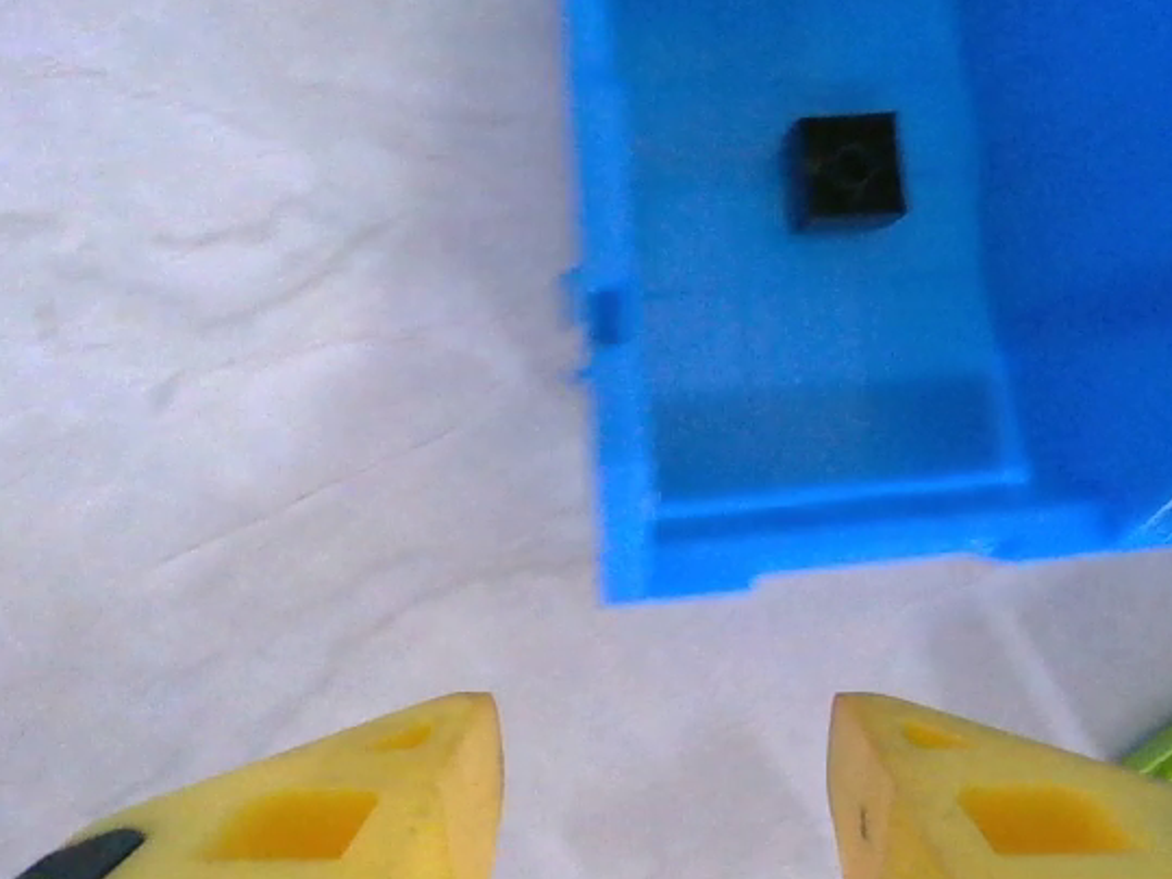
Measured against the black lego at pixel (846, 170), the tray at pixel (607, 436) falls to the left in the image.
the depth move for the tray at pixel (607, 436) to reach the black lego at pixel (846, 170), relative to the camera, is farther
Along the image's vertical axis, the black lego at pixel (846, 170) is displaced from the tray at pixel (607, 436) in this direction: up.
